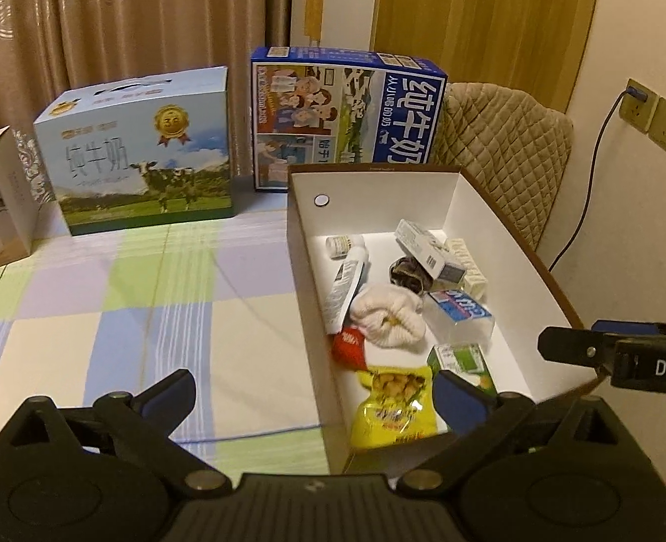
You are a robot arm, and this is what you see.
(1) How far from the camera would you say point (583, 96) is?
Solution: The depth is 63.3 cm.
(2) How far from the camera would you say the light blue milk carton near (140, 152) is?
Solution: The depth is 42.8 cm.
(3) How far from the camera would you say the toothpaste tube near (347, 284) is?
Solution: The depth is 43.0 cm.
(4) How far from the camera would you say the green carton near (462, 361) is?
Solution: The depth is 36.1 cm.
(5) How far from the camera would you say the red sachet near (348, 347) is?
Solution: The depth is 36.9 cm.
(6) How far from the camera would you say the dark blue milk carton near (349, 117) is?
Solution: The depth is 51.2 cm.
